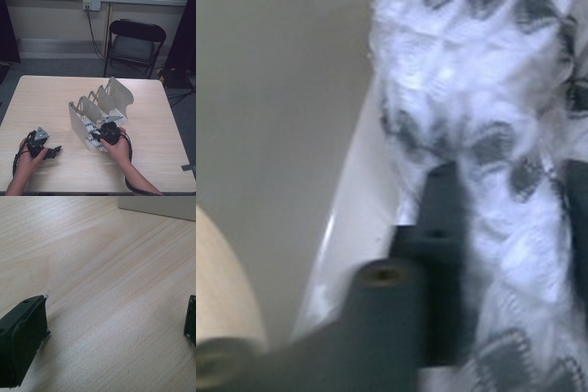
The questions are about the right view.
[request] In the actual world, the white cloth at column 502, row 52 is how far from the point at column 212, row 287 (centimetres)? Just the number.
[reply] 10.8
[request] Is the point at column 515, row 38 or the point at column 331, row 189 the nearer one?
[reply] point at column 515, row 38
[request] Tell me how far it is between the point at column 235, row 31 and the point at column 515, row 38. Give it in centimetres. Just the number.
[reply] 6.0
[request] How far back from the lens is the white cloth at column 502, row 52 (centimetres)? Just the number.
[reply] 8.8
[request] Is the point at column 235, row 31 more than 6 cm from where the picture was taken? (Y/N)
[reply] Y.
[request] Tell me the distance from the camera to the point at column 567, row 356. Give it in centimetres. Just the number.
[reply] 7.4
